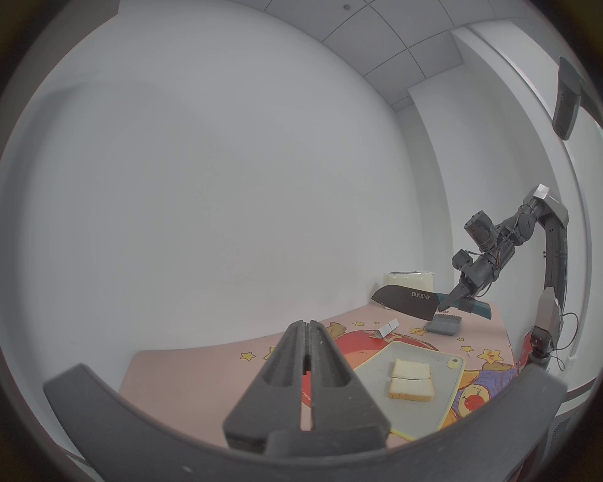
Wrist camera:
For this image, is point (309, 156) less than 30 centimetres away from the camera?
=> no
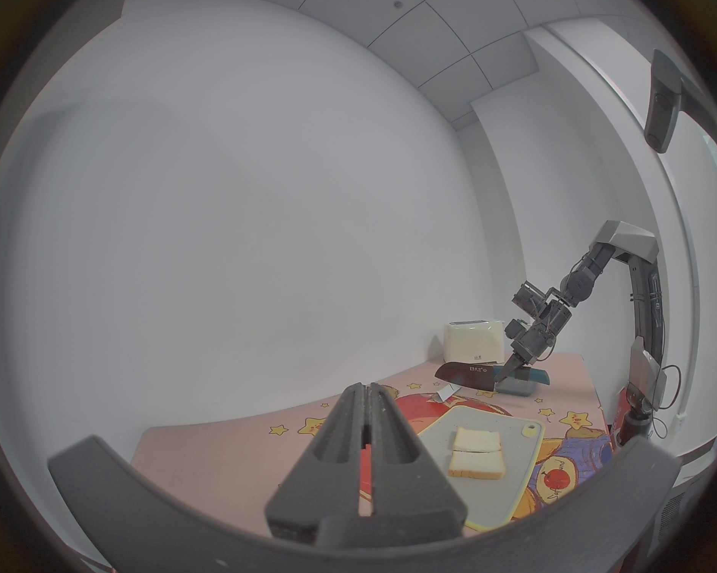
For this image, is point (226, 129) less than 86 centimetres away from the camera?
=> yes
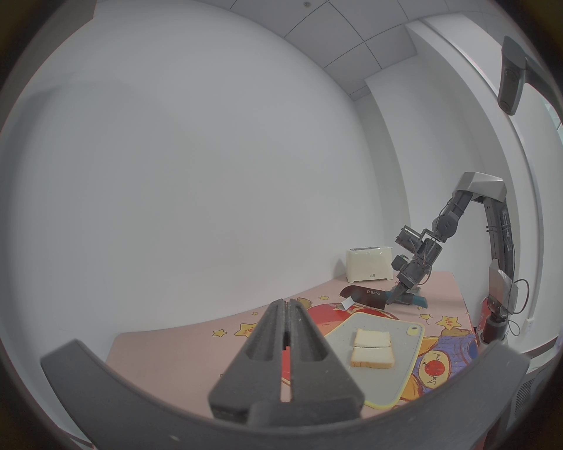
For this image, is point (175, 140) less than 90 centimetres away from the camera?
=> yes
